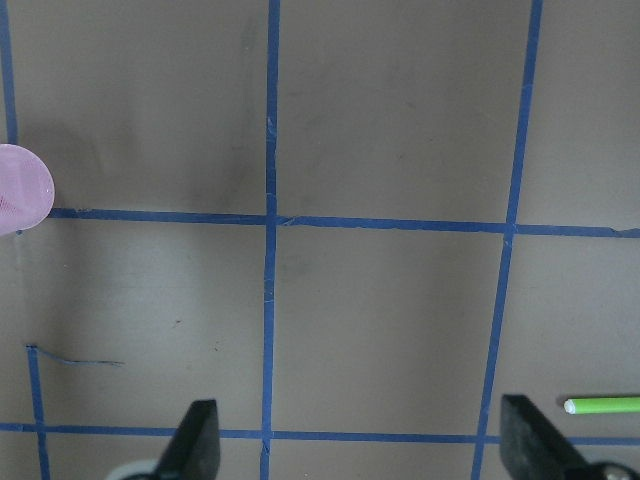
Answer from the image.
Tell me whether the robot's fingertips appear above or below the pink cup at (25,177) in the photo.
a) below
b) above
a

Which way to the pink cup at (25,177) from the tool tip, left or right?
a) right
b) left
b

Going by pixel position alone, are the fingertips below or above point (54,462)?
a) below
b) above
b

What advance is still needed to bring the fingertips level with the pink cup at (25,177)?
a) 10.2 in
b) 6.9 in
a

